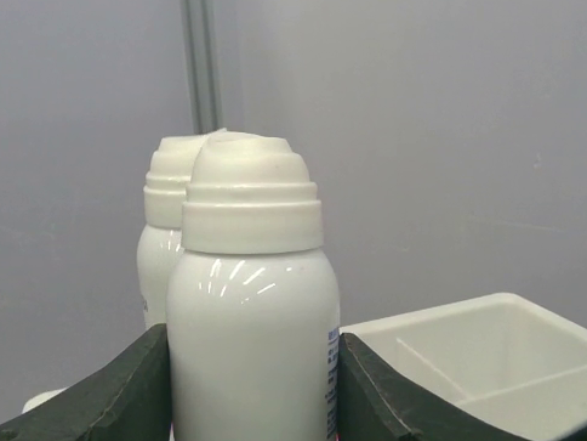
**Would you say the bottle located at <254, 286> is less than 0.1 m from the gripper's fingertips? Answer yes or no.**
Yes

